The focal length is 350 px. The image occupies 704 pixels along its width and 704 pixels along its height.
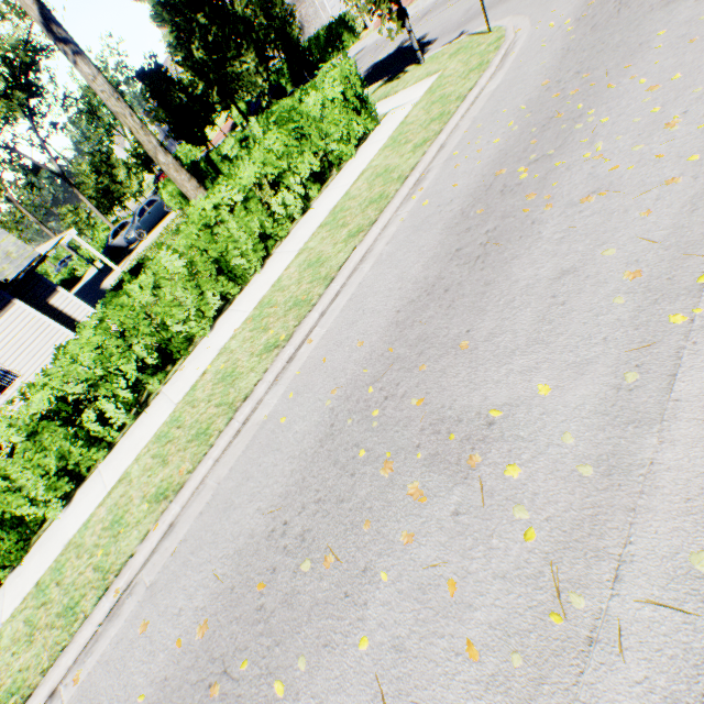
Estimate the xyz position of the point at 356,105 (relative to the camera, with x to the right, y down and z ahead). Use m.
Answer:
(0.14, -7.03, 10.02)

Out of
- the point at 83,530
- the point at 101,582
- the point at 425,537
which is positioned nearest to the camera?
the point at 425,537

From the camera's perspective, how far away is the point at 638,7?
597 centimetres

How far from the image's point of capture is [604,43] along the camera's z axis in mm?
5887

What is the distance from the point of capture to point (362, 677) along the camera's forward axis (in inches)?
98.7

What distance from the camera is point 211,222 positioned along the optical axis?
7430mm

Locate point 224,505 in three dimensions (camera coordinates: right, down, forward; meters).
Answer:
(-1.58, 1.91, 4.37)

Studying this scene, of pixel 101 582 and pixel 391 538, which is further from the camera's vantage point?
pixel 101 582

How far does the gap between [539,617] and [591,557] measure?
1.62 ft

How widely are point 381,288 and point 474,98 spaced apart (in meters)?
5.42

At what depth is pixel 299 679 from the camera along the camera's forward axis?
2.72 metres

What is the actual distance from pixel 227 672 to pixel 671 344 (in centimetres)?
455

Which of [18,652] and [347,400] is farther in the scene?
[18,652]

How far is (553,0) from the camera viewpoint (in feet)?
27.3

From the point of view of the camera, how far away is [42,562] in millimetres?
5840

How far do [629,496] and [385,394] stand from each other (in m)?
2.26

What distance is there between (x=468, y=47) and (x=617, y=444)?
11.5 meters

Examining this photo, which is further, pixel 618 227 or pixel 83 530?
pixel 83 530

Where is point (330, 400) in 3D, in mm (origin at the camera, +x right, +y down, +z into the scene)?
(-269, 614, 4418)

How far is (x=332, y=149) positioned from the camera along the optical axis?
9.11m

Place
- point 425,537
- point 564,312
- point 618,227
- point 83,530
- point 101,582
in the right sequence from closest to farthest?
1. point 425,537
2. point 564,312
3. point 618,227
4. point 101,582
5. point 83,530

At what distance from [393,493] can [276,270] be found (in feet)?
19.3

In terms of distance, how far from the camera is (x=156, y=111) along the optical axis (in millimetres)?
19062
